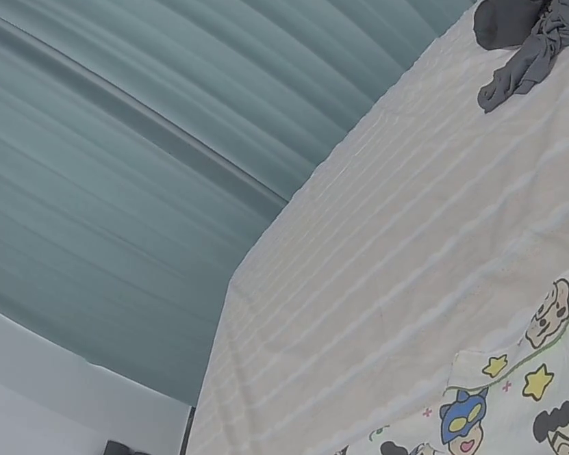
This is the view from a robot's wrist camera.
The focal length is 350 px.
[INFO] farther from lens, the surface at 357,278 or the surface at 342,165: The surface at 342,165
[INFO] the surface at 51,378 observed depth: 1919mm
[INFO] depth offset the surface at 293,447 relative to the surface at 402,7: -927mm
